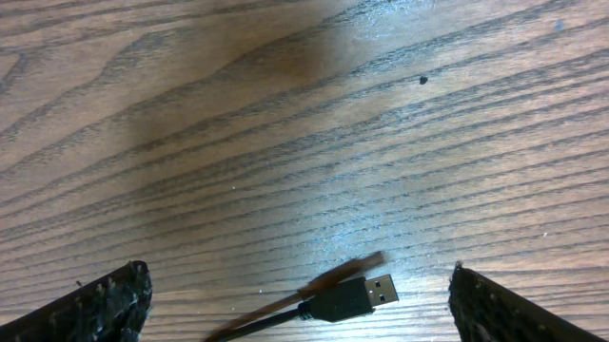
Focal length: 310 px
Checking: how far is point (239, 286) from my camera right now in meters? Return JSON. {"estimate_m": 0.155}
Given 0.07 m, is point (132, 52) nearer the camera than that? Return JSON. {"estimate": false}
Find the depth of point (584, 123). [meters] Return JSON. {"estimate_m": 0.119}
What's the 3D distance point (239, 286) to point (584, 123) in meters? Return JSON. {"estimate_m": 0.165}
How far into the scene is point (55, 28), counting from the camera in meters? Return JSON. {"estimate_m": 0.111}
